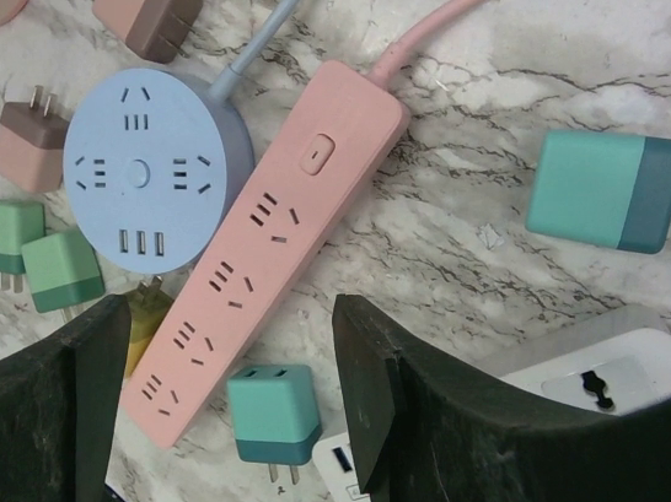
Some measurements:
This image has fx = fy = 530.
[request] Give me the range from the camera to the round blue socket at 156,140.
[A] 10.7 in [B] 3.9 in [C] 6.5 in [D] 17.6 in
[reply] A
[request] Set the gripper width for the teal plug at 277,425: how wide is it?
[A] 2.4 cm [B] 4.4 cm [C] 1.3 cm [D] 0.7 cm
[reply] B
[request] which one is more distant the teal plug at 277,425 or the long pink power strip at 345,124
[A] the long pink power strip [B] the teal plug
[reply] B
